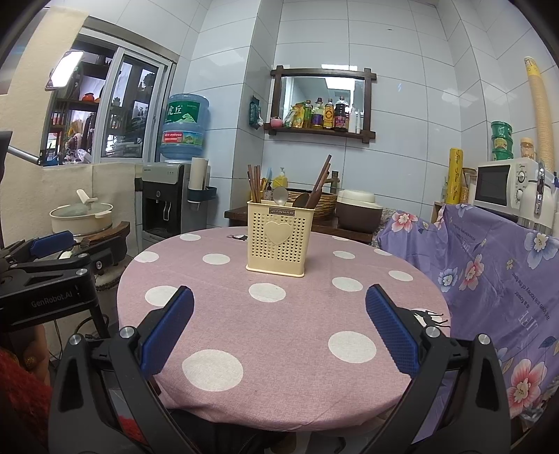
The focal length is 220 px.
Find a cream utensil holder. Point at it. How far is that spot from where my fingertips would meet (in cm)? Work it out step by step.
Where the fingertips would meet: at (281, 285), depth ≈ 12.9 cm
Cream utensil holder: at (280, 244), depth ≈ 46.3 cm
Forward = object depth - fingertip depth = 46.3 - 12.9 = 33.4 cm
Right of the fingertips ≈ 0.2 cm
Down from the fingertips ≈ 0.5 cm
Distance = √(forward² + right² + down²) = √(33.4² + 0.2² + 0.5²) = 33.4 cm
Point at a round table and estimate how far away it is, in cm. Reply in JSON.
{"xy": [280, 349], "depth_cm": 25.0}
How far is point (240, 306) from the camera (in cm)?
34.3
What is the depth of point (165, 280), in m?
0.382
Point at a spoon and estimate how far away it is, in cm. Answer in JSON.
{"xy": [280, 196], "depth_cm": 47.5}
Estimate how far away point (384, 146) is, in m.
1.271
